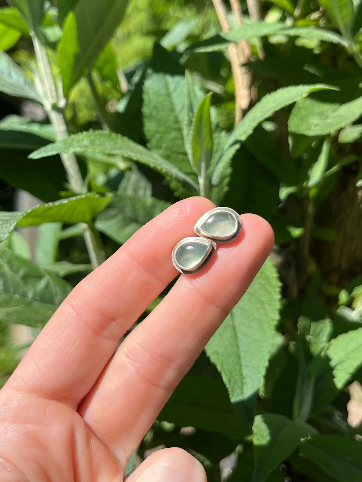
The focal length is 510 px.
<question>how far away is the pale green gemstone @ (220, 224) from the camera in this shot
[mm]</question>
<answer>156 millimetres</answer>
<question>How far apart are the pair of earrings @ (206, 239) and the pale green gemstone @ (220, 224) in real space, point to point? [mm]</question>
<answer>7 millimetres</answer>
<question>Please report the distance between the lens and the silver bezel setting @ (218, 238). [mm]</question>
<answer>157 millimetres</answer>
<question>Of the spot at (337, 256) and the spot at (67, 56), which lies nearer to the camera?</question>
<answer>The spot at (67, 56)</answer>
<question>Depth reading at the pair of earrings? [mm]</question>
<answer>160 millimetres</answer>
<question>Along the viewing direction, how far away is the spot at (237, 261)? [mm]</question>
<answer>156 millimetres</answer>
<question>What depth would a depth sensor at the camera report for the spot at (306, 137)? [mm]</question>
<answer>165 millimetres</answer>
